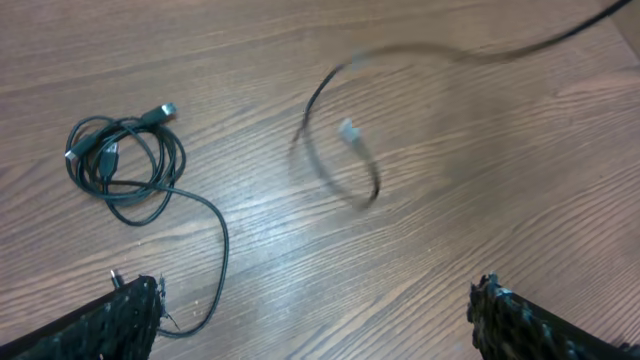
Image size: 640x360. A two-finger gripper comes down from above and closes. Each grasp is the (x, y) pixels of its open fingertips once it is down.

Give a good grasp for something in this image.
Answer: [[61, 150], [148, 140]]

